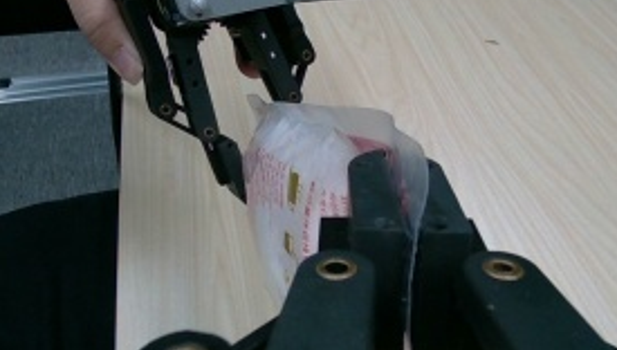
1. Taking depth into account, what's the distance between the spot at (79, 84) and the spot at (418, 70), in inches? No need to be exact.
Approximately 46 inches.
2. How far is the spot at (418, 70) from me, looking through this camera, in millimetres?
Approximately 480 millimetres.
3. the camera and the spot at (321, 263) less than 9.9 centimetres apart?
Yes.
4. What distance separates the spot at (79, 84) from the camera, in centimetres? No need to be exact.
Approximately 138 centimetres.
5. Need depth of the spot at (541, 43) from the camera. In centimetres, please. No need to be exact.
Approximately 51 centimetres.
